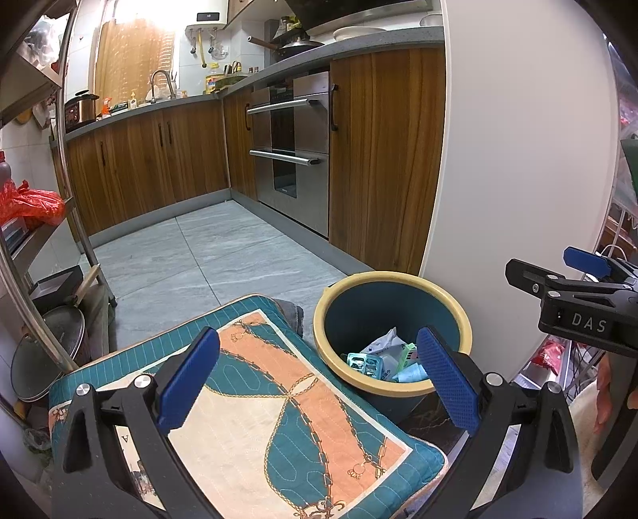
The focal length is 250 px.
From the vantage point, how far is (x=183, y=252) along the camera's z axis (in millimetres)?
1069

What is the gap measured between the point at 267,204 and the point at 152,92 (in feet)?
4.708

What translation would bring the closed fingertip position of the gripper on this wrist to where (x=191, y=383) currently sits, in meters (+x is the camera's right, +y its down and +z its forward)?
(-0.047, 0.011, -0.054)

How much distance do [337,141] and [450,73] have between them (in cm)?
45.0

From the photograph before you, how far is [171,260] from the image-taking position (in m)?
1.012

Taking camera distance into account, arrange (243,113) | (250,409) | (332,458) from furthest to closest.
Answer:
(243,113)
(250,409)
(332,458)

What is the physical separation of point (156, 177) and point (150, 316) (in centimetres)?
101.7

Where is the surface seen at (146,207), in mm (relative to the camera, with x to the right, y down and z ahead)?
(-1106, -358, 1293)

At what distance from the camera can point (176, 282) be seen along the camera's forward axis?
867mm

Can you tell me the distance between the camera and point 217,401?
0.896 ft

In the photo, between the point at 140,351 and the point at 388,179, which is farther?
the point at 388,179

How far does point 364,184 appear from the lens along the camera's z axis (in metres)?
0.669

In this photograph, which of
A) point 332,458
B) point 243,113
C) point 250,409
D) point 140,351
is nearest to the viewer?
point 332,458

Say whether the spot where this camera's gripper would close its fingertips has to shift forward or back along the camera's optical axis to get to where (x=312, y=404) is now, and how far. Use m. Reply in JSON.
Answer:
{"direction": "forward", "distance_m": 0.144}

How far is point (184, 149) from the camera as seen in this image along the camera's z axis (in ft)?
4.259

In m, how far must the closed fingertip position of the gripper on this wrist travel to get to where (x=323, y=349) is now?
0.203

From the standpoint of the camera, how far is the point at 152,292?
811 mm

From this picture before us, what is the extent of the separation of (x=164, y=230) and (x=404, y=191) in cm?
136.5

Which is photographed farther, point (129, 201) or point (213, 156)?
point (213, 156)

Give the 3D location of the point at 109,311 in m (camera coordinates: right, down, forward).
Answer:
(-0.804, 0.192, 0.687)

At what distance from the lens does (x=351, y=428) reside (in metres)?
0.242

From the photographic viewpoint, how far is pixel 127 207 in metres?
1.207

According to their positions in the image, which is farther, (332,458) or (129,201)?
(129,201)

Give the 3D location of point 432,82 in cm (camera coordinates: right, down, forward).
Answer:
(25.3, -39.1, 38.2)

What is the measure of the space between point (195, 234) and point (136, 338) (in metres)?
0.732

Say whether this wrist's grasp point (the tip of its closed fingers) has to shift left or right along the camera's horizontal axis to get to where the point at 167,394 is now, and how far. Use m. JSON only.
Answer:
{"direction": "left", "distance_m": 0.048}

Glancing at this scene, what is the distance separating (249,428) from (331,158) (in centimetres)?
73.8
